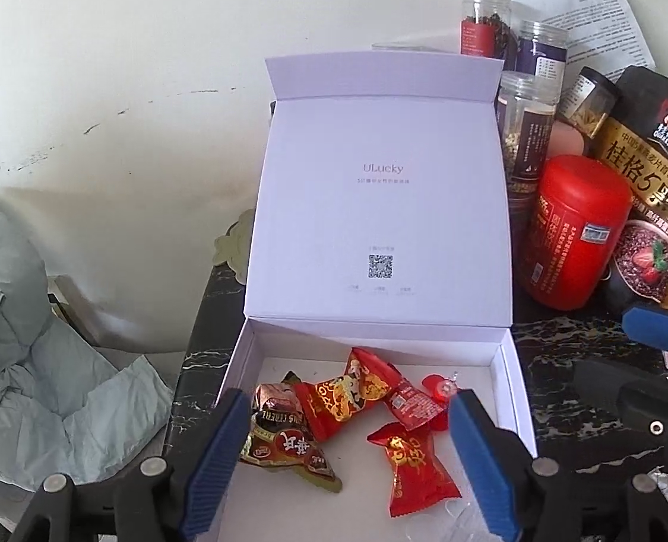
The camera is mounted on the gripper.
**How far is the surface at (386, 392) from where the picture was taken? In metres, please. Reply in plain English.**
The range from the camera to the surface at (386, 392) is 0.276 m.

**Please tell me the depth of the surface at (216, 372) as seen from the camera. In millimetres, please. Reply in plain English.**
From the lens, the surface at (216, 372) is about 333 mm away.

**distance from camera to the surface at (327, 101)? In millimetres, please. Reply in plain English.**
Looking through the camera, the surface at (327, 101) is about 345 mm away.

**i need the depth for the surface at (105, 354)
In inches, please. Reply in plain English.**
The estimated depth of the surface at (105, 354) from the camera is 27.1 in.

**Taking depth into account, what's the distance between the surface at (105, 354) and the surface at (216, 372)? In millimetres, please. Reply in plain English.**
Taking depth into account, the surface at (105, 354) and the surface at (216, 372) are 542 mm apart.

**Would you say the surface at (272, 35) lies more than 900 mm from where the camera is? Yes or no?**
no

